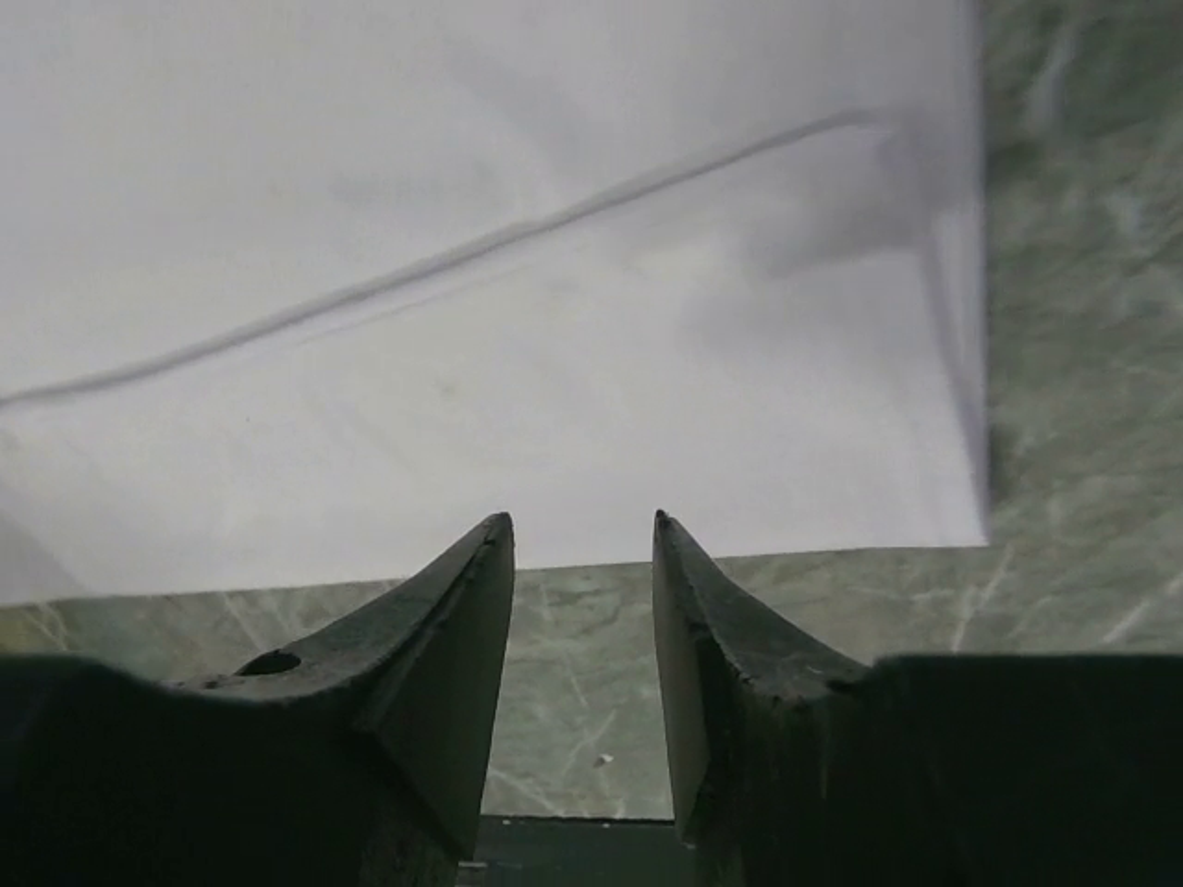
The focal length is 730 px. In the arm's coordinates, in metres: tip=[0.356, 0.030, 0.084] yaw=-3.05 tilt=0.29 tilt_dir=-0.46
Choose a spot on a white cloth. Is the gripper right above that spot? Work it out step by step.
White cloth: pixel (376, 276)
Spot straight below the gripper: (653, 338)
Error right in the image ≈ -0.081 m
Error up in the image ≈ 0.010 m
Image right, in the arm's axes = (cos(yaw), sin(yaw)) = (cos(-3.05), sin(-3.05)) = (-0.996, -0.091)
Image up, in the arm's axes = (-sin(yaw), cos(yaw)) = (0.091, -0.996)
Move = error right * image right + error up * image up = -0.081 * (-0.996, -0.091) + 0.010 * (0.091, -0.996) = (0.082, -0.003) m
New position = tip + move = (0.356, 0.030) + (0.082, -0.003) = (0.438, 0.027) m
Distance to move = sqrt(0.082^2 + (-0.003)^2) = 0.082 m
Lined up (within 0.02 m)? 0.082 >= 0.02, so no
